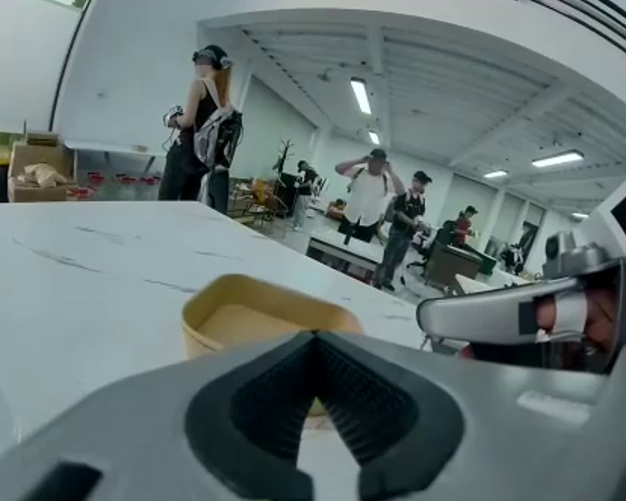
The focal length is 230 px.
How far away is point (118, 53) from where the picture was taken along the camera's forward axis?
1.26m

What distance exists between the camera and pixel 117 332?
6.93 inches

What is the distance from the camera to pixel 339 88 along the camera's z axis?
3.43 m

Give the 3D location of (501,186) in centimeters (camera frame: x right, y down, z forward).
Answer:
(431.1, -133.6, 425.7)

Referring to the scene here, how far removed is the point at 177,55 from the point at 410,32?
2473 millimetres

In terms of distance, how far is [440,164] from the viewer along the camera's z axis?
4559 millimetres

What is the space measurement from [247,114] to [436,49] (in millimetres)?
2800

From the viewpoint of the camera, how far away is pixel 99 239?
0.938 ft

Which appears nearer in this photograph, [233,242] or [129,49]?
[233,242]

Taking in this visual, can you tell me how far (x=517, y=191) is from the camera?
4.16 metres

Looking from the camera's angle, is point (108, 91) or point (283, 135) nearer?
point (108, 91)

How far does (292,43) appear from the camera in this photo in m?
2.31

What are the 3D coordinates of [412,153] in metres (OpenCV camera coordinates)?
(2.241, -2.129, 4.619)

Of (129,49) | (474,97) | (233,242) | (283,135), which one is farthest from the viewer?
(283,135)

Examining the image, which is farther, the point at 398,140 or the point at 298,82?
the point at 398,140

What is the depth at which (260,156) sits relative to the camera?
395.8 centimetres

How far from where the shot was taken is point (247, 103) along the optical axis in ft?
10.04

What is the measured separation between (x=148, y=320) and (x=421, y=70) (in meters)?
3.26

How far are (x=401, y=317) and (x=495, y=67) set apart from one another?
8.994ft

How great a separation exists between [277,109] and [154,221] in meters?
4.22

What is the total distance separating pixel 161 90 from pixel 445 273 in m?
5.22

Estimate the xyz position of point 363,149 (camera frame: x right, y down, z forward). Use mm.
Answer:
(1095, -2143, 4517)

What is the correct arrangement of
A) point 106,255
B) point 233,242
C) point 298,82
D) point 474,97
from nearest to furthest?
point 106,255 < point 233,242 < point 474,97 < point 298,82
